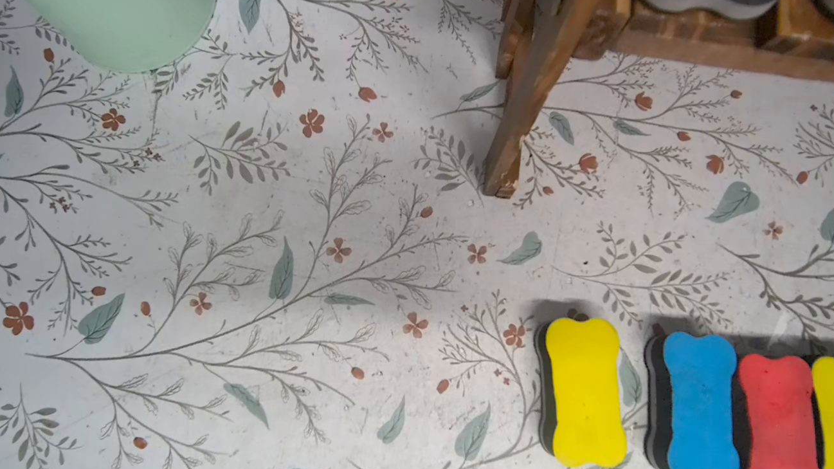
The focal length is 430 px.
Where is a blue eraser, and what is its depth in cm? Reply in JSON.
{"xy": [700, 360], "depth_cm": 22.8}
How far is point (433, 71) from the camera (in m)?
0.28
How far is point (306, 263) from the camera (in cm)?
26.0
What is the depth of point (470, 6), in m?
0.28
